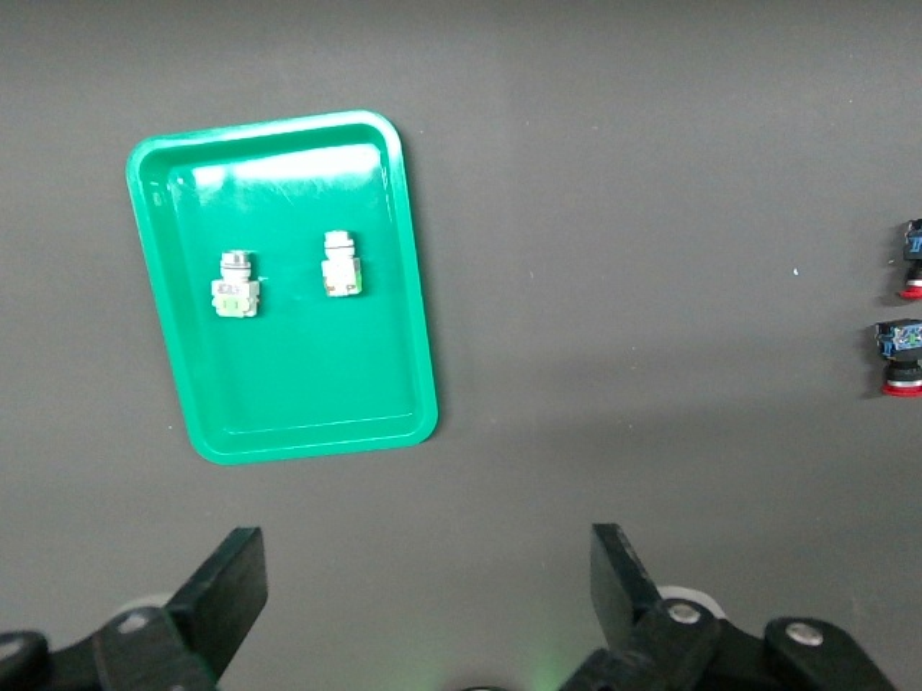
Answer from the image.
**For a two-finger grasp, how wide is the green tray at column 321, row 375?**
262 mm

